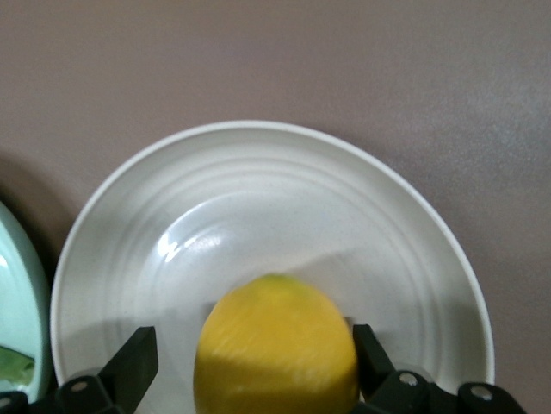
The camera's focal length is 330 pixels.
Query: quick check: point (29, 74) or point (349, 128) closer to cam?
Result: Point (349, 128)
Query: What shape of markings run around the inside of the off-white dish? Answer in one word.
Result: rings
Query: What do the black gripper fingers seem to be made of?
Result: hard plastic
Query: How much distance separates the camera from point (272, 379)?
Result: 12 cm
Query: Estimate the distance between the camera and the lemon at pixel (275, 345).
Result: 12 cm
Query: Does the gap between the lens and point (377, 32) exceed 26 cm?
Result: Nope
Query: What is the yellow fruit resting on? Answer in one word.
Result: plate
